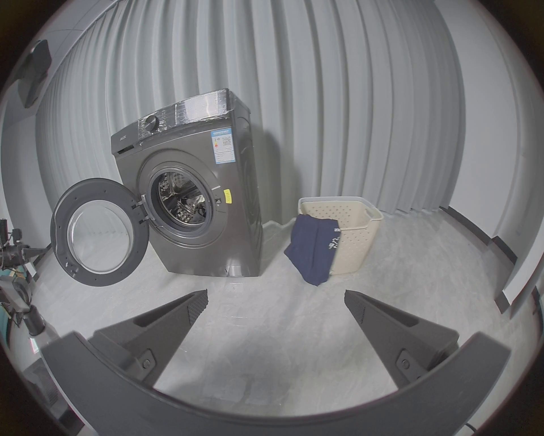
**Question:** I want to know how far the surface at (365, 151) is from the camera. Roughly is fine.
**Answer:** 912 mm

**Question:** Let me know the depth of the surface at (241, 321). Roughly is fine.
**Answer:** 561 mm

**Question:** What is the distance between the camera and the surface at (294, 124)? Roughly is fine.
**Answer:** 904 mm

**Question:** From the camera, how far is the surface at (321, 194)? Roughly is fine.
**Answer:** 1135 mm

